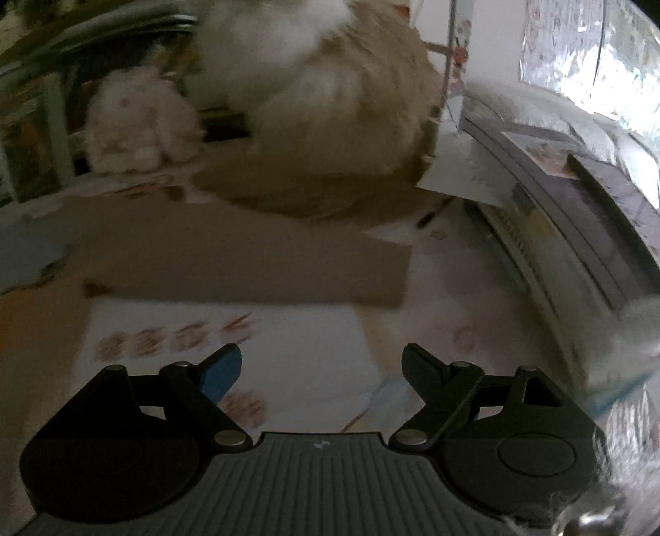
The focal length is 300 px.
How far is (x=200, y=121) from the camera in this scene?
41.1 centimetres

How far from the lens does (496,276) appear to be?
25.5cm

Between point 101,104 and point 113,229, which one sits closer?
point 113,229

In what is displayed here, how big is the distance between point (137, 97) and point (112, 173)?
0.453 ft

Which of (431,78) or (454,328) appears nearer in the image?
(454,328)

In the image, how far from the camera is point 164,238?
0.950 feet

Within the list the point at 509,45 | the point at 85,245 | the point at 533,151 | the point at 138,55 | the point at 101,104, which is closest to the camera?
the point at 533,151

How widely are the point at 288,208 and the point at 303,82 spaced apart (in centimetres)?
12.7

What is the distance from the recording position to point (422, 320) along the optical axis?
22.5 cm

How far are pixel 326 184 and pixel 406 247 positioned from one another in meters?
0.10

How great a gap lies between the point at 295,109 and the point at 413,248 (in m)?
0.17

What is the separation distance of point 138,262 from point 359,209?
227 millimetres

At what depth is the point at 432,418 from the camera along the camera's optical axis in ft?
0.21

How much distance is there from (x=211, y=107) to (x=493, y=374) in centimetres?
57.4

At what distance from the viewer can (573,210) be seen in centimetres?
15.9

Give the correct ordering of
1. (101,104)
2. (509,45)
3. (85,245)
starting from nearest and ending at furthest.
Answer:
(85,245) < (101,104) < (509,45)

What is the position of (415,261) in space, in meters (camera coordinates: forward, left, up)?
(0.267, -0.086, 0.012)

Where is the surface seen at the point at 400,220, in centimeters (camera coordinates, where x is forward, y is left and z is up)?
(30.5, -8.4, 5.5)

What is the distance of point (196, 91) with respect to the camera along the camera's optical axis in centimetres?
44.9

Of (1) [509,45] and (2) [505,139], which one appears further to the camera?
(1) [509,45]

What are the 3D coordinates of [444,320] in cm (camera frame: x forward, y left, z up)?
(22.4, -9.7, -3.6)

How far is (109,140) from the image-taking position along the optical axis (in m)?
0.36

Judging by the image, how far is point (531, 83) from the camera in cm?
68.8
